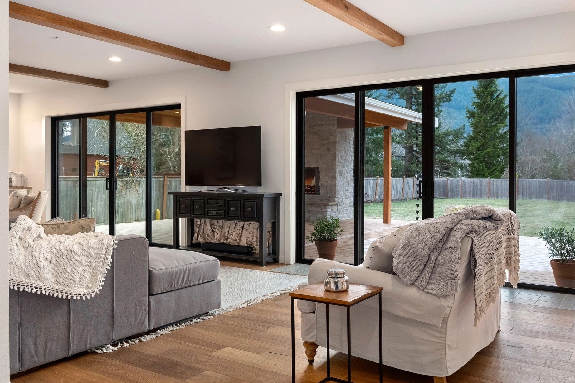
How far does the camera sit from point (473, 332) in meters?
2.74

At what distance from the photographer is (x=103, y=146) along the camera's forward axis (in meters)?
8.19

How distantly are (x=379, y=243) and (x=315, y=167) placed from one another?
3327mm

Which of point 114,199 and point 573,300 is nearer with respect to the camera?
point 573,300

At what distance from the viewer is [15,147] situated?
9272 millimetres

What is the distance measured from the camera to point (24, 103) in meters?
9.13

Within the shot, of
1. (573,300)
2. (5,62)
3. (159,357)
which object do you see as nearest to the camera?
(5,62)

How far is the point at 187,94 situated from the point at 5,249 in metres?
4.81

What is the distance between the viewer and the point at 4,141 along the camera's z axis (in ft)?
8.30

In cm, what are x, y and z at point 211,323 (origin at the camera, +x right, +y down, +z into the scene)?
(-55, 95, 379)

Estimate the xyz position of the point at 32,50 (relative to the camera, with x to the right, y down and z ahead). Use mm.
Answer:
(-2958, -1648, 6140)

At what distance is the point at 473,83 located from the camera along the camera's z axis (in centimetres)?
492

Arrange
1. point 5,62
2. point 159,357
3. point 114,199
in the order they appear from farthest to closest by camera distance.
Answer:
point 114,199 > point 159,357 > point 5,62

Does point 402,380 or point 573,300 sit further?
point 573,300

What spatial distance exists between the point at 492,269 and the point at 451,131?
2644mm

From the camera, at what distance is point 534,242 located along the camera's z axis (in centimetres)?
468

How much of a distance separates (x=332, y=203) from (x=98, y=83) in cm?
425

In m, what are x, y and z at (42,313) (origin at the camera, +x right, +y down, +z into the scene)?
(-1.32, 0.66, 2.91)

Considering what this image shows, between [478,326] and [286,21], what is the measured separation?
10.6 ft

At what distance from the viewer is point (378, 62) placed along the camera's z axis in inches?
213

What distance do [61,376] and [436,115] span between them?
3969mm

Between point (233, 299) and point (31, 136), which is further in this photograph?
point (31, 136)

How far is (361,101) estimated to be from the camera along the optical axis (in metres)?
5.67
